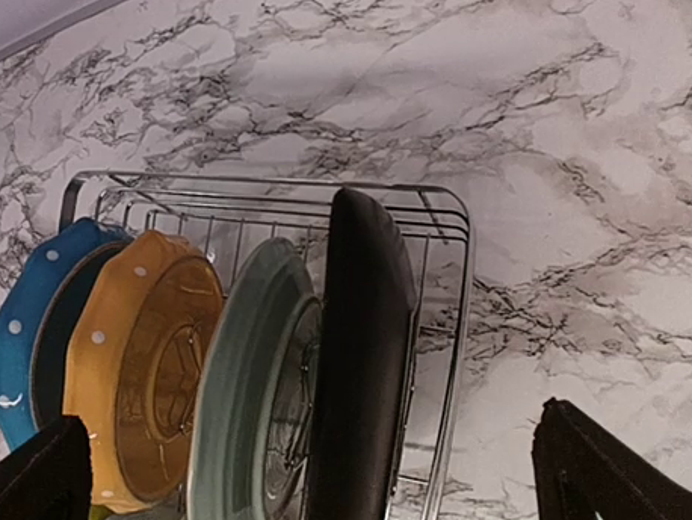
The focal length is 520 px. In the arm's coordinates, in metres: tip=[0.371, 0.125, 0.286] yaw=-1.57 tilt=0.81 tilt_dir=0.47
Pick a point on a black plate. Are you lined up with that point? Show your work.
Black plate: at (370, 295)
Going straight down, the gripper lands at: (477, 343)
Offset right in the picture ≈ -0.014 m
Offset up in the picture ≈ 0.032 m
Picture right, in the arm's axes = (cos(yaw), sin(yaw)) = (cos(-1.57), sin(-1.57)) = (0.001, -1.000)
Picture up, in the arm's axes = (-sin(yaw), cos(yaw)) = (1.000, 0.001)
Move = offset right × picture right + offset up × picture up = -0.014 × (0.001, -1.000) + 0.032 × (1.000, 0.001) = (0.032, 0.014) m
Target = tip + move = (0.371, 0.125) + (0.032, 0.014) = (0.403, 0.139) m
Length of the move = √(0.032² + 0.014²) = 0.035 m
Lined up (within 0.02 m)? 0.035 ≥ 0.02, so no
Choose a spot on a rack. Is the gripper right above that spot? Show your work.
Rack: at (227, 215)
Going straight down, the gripper lands at: (477, 343)
Offset right in the picture ≈ -0.205 m
Offset up in the picture ≈ 0.108 m
Picture right, in the arm's axes = (cos(yaw), sin(yaw)) = (cos(-1.57), sin(-1.57)) = (0.001, -1.000)
Picture up, in the arm's axes = (-sin(yaw), cos(yaw)) = (1.000, 0.001)
Move = offset right × picture right + offset up × picture up = -0.205 × (0.001, -1.000) + 0.108 × (1.000, 0.001) = (0.108, 0.205) m
Target = tip + move = (0.371, 0.125) + (0.108, 0.205) = (0.479, 0.330) m
Length of the move = √(0.108² + 0.205²) = 0.232 m
Lined up (within 0.02 m)? 0.232 ≥ 0.02, so no
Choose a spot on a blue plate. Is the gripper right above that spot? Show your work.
Blue plate: at (18, 321)
Going straight down, the gripper lands at: (477, 343)
Offset right in the picture ≈ -0.222 m
Offset up in the picture ≈ 0.014 m
Picture right, in the arm's axes = (cos(yaw), sin(yaw)) = (cos(-1.57), sin(-1.57)) = (0.001, -1.000)
Picture up, in the arm's axes = (-sin(yaw), cos(yaw)) = (1.000, 0.001)
Move = offset right × picture right + offset up × picture up = -0.222 × (0.001, -1.000) + 0.014 × (1.000, 0.001) = (0.014, 0.222) m
Target = tip + move = (0.371, 0.125) + (0.014, 0.222) = (0.385, 0.347) m
Length of the move = √(0.014² + 0.222²) = 0.222 m
Lined up (within 0.02 m)? 0.222 ≥ 0.02, so no
